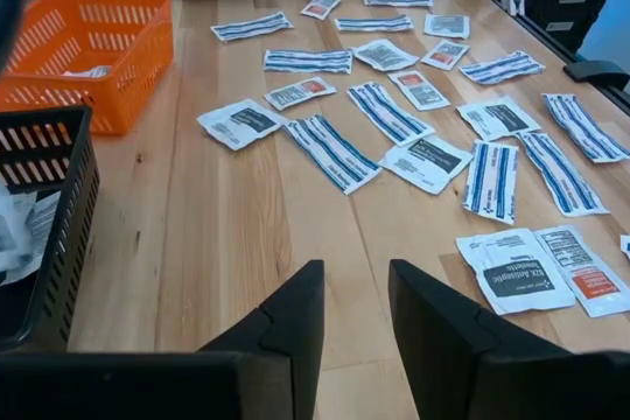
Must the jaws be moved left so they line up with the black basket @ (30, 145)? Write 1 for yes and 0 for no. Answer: 1
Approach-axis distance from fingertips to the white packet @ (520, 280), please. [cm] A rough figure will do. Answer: I'd say 10 cm.
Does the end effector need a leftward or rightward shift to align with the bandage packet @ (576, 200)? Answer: Should be right.
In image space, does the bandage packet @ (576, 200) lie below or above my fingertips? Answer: The bandage packet @ (576, 200) appears above the fingertips in the 2D image.
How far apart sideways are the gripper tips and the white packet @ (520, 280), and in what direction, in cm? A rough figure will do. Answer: About 11 cm right, I think.
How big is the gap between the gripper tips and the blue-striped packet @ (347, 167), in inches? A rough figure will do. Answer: Distance is 7 in.
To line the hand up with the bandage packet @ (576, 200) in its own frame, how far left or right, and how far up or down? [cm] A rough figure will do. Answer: The gripper should go 17 cm right and 3 cm down.
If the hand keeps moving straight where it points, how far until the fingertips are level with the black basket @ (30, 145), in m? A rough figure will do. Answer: Looks like 0.14 m.
